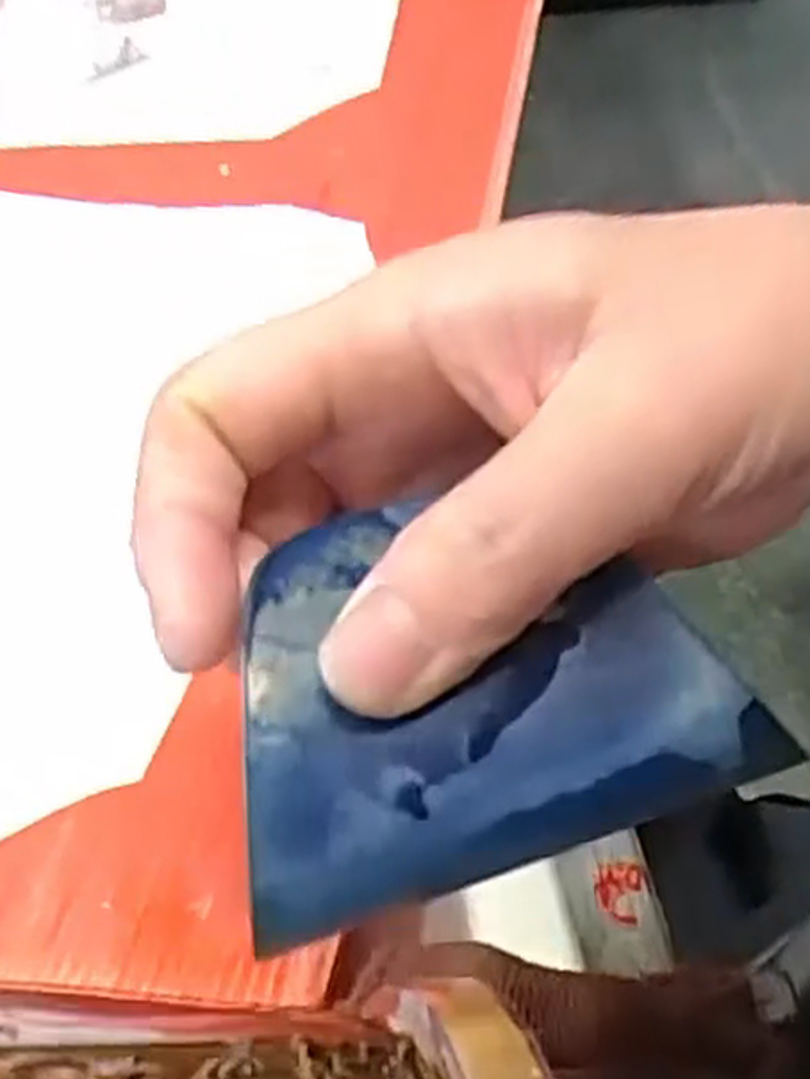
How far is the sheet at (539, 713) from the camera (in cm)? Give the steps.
Endpoints: (254, 947), (803, 748)
Actual size ≈ 8.5 cm
Size in the image = √((803 - 254)² + (947 - 748)²) = 584 px
Focal length ≈ 1230 px
Depth = focal length · actual size / size in the image = 1230 · 8.5 / 584 = 17.9 cm
